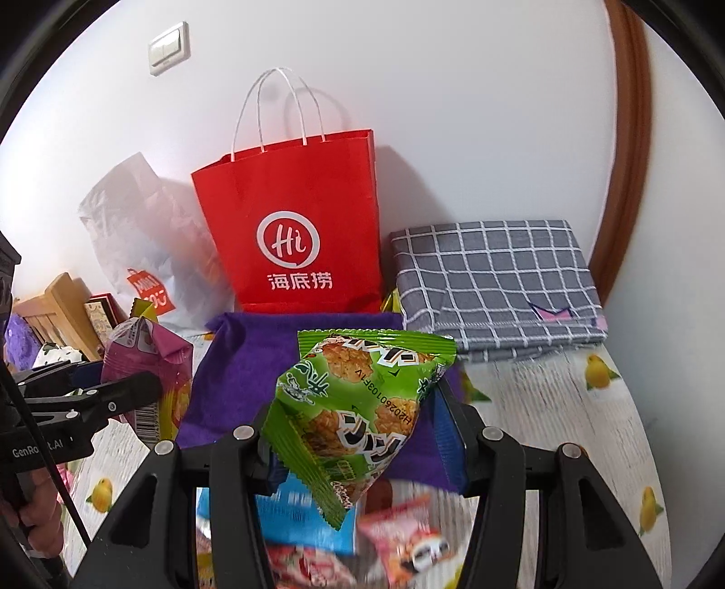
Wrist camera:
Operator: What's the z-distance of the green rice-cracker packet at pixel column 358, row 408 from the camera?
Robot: 3.5 in
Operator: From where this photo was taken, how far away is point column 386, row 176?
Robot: 15.6 in
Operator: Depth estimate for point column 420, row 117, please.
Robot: 13.0 in
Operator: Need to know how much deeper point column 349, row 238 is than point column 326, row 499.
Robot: 9.9 in
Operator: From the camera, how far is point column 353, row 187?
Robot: 11.4 in
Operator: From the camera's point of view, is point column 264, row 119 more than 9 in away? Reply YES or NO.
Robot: YES
